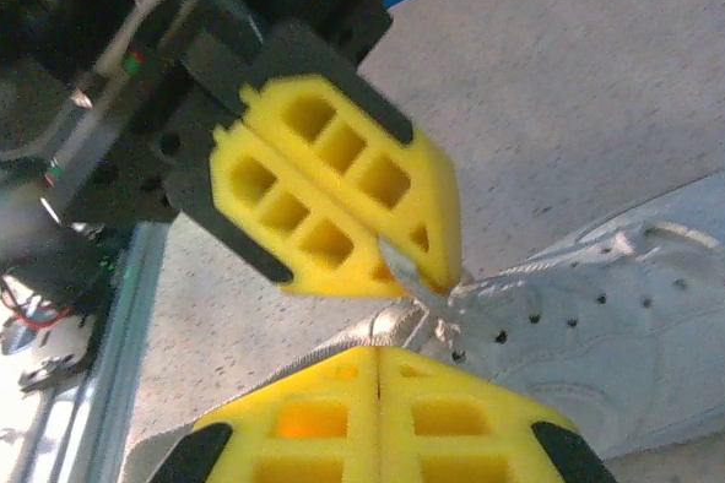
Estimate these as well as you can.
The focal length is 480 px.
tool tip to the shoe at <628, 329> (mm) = 98
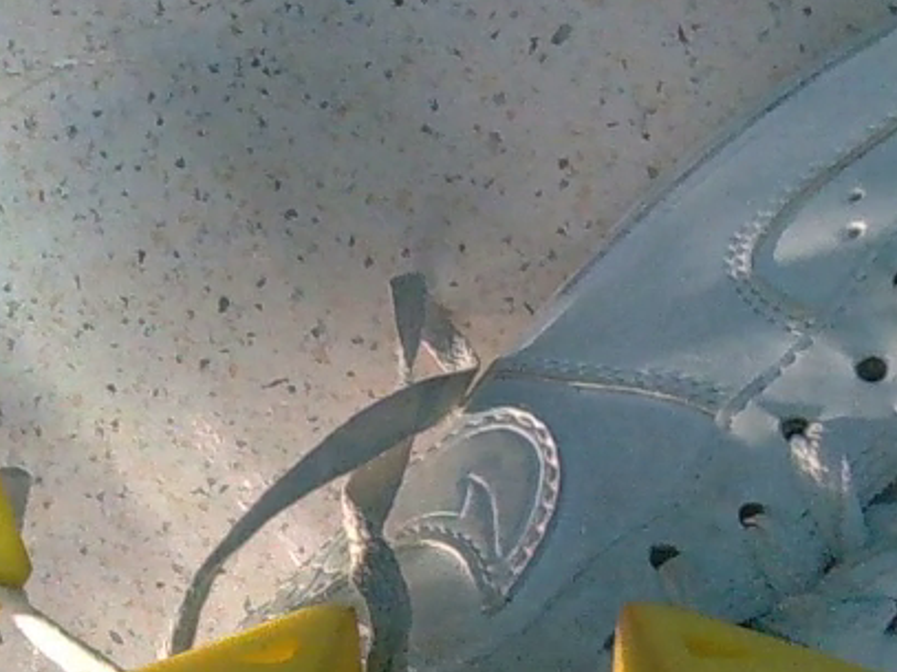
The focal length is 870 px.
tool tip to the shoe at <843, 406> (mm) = 57
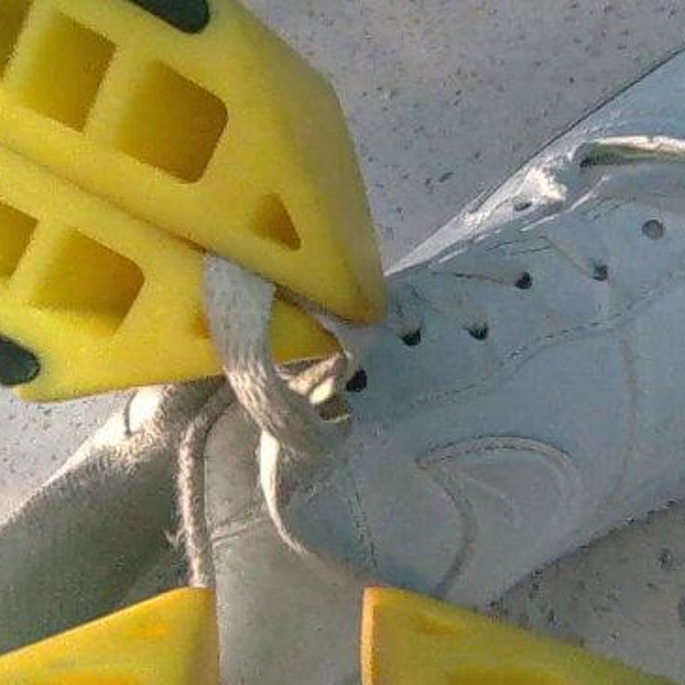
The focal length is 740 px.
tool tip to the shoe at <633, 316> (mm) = 84
